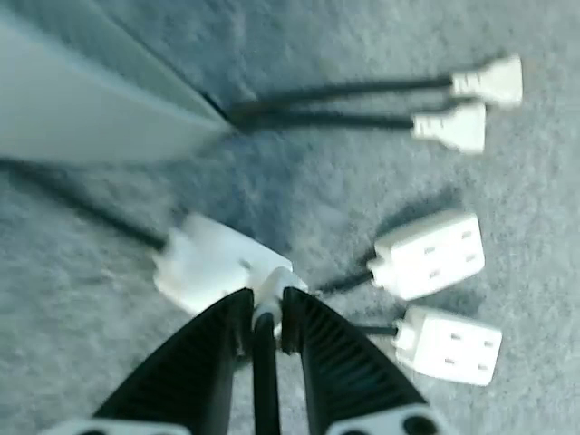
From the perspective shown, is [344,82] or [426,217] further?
[426,217]

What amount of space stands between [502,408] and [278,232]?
0.555ft

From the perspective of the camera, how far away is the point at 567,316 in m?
0.24

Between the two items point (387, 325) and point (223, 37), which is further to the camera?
point (387, 325)

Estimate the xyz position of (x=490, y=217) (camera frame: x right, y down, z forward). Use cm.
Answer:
(9.7, 0.0, 21.1)

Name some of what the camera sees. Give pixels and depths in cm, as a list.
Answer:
- white outlet sockets (425, 254): 18.9 cm

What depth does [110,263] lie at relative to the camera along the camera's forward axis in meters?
0.16

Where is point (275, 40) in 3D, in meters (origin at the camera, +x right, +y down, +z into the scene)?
(-0.010, -0.071, 0.164)

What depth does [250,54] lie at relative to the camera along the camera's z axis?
0.16m

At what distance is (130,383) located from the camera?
87 mm

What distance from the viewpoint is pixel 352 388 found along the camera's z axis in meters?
0.09

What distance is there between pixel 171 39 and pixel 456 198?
5.74 inches

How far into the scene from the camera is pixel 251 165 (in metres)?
0.17

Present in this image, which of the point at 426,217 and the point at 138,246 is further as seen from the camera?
the point at 426,217

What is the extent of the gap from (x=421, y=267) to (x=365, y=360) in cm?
10.4

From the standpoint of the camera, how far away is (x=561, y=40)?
207mm

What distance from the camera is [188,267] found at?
159mm

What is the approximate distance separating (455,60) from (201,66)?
0.379 feet
